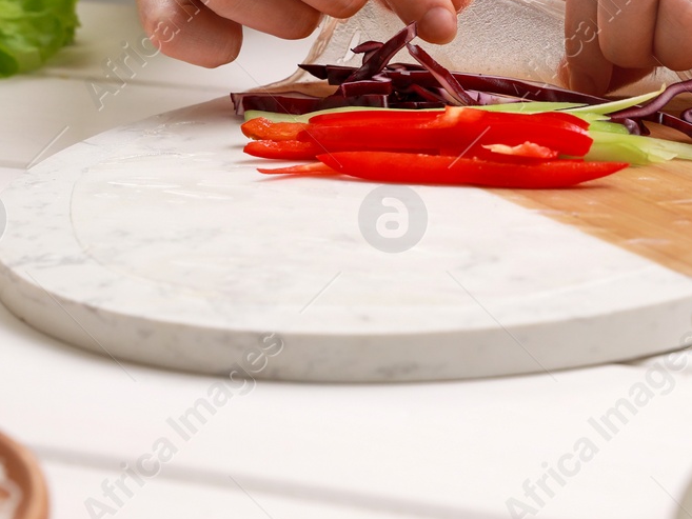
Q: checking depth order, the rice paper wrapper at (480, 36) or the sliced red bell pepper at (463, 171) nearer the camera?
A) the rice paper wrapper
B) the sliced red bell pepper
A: B
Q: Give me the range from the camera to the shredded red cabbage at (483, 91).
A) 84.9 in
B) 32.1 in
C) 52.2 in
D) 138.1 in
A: B
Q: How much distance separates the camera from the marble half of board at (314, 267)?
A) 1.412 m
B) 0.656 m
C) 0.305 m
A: B
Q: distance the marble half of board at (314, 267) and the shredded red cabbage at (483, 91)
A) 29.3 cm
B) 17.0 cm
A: B
